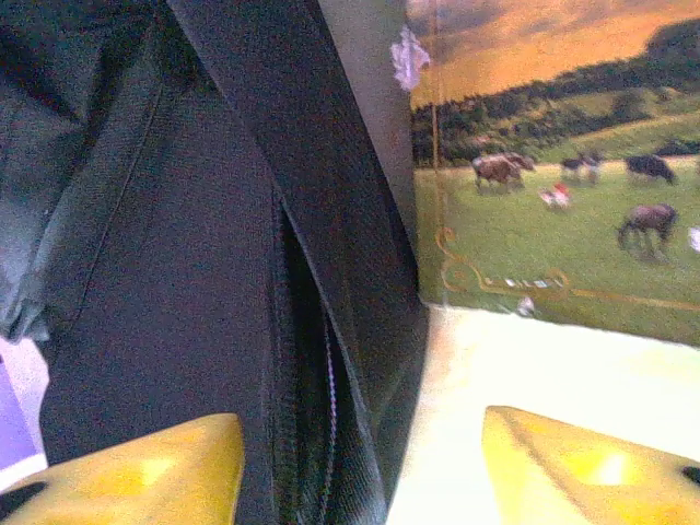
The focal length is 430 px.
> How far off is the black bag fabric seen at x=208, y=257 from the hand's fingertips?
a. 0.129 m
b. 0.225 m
a
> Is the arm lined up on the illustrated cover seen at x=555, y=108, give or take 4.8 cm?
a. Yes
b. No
b
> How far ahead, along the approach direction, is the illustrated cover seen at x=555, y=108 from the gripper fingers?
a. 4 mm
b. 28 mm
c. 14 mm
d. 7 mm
b
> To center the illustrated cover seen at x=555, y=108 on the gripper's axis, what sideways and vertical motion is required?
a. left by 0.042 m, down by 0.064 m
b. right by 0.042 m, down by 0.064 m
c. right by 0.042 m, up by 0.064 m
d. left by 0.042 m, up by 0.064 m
c
